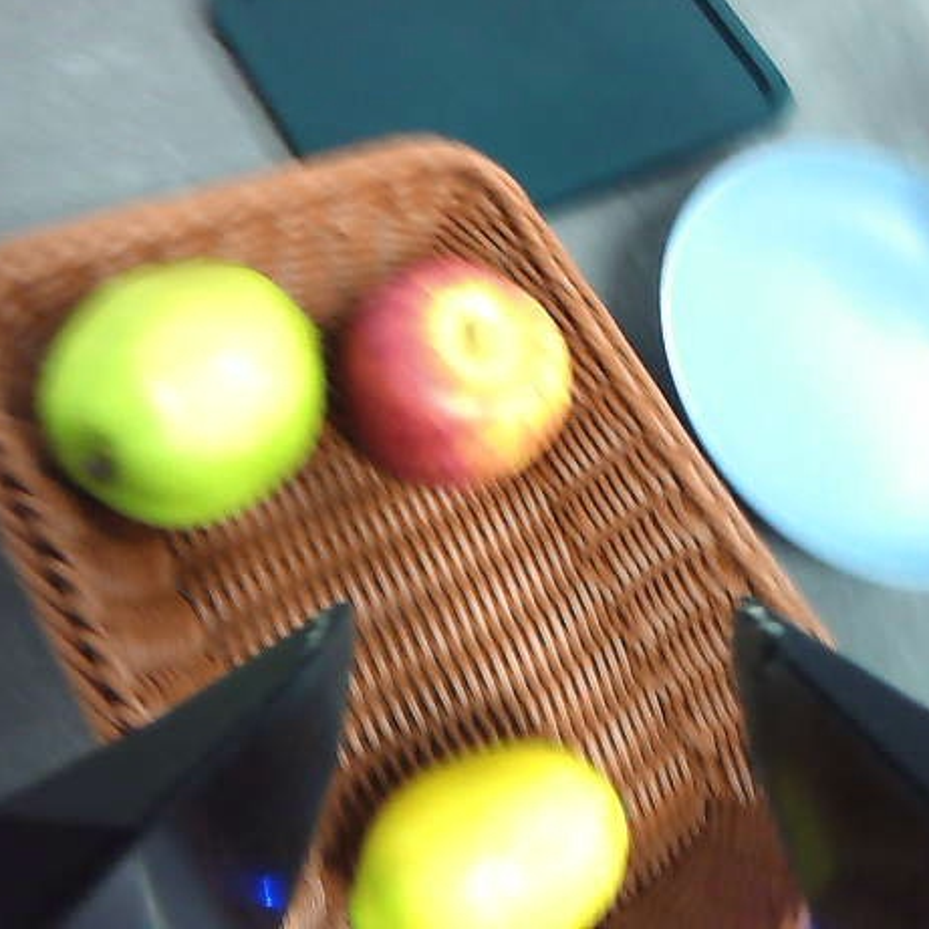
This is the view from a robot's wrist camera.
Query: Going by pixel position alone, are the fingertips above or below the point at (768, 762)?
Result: Above.
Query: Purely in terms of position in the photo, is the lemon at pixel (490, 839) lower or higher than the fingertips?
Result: Lower.
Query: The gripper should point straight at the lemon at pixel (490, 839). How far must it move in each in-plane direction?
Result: 0.6 inches left and 4.4 inches down.
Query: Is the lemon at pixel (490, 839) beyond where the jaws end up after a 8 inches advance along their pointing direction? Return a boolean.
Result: false
